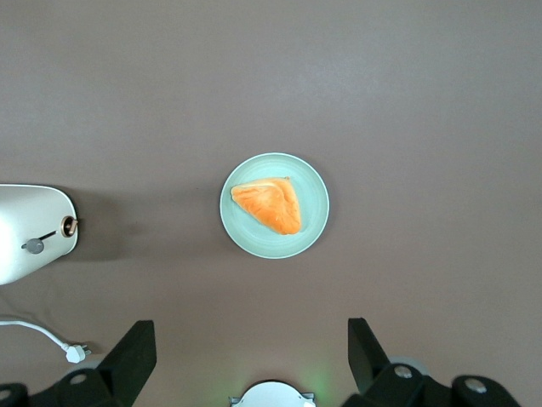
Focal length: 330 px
[request] How far is it from the surface at (x=235, y=95) over to the toaster at (x=25, y=217) (cm)?
[reply] 39.0 cm
[request] How far is it from the surface at (x=319, y=117) over to the surface at (x=326, y=364) (cm)?
[reply] 51.6 cm
[request] Is the camera closer to the toaster at (x=25, y=217) than to the surface at (x=326, y=364)? Answer yes or no.
[reply] yes
[request] Between the surface at (x=380, y=20) and the surface at (x=334, y=312), what's the distance (cm)?
[reply] 55.5 cm
[request] The surface at (x=380, y=20) or the surface at (x=334, y=312), farther from camera?
[reply] the surface at (x=334, y=312)
